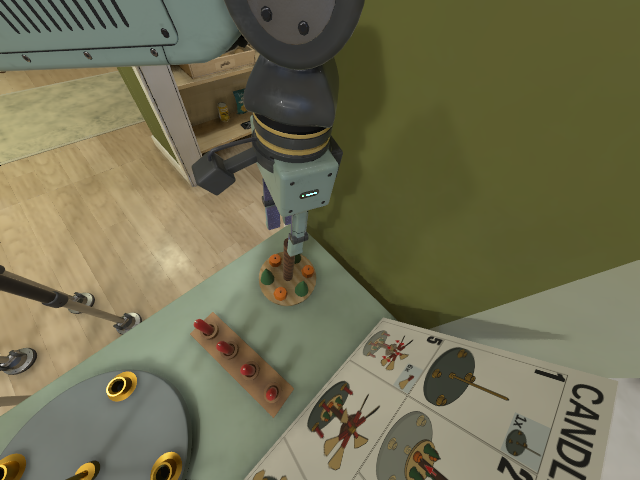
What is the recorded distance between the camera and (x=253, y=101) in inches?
5.95

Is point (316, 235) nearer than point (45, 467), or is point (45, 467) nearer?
point (45, 467)

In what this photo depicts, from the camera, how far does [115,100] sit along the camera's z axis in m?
1.829

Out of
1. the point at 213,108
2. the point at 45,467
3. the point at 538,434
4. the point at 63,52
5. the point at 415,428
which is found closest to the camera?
the point at 63,52

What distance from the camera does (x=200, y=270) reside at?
1.242 m

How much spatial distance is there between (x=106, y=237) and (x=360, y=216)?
149.0 cm

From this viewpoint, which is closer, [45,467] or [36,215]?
[45,467]

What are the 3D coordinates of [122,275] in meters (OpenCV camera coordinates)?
(-1.001, 0.180, 1.174)

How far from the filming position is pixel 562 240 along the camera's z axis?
0.748 ft

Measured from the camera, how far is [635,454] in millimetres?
397

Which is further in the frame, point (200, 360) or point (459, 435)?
point (200, 360)

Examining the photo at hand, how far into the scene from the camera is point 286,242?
14.33 inches

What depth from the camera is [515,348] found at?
1.127 feet

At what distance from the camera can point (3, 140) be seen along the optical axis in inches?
58.51

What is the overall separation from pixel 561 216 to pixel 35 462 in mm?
674

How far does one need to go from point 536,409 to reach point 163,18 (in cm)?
41.2

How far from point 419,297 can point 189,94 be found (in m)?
1.793

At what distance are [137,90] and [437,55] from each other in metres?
1.539

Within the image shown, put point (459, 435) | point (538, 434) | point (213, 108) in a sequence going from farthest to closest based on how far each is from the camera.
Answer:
point (213, 108) > point (459, 435) > point (538, 434)

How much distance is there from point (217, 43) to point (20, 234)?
6.077ft

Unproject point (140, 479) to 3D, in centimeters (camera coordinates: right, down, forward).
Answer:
(-23.5, 31.3, 30.3)

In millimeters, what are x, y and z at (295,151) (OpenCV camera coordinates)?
(-19, -67, 176)

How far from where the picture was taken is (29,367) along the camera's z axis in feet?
3.076
